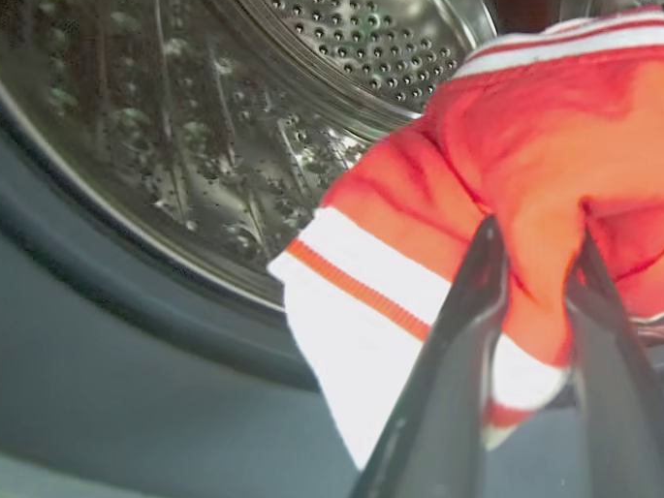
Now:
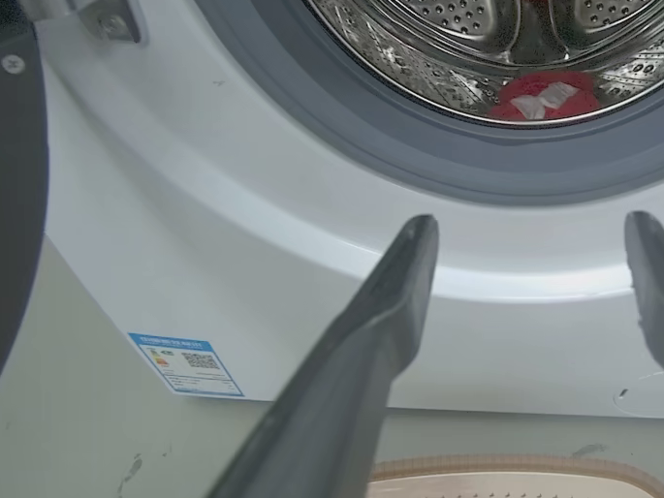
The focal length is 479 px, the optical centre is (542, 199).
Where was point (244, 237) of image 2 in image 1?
out of view
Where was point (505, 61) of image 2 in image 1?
hidden
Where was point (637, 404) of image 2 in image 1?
out of view
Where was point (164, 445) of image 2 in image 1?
out of view
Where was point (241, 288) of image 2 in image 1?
out of view
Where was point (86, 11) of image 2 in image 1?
out of view
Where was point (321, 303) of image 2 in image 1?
out of view
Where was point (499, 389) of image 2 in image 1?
out of view
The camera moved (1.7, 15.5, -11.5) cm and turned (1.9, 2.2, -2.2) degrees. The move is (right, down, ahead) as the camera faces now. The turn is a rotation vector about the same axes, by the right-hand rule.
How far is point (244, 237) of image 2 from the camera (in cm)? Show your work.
Same point in image 1: out of view, so can't triangulate
Depth by eye ≈ 31.6 cm
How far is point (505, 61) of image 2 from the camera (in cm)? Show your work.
Same point in image 1: hidden, so can't triangulate
Depth by eye ≈ 67.1 cm
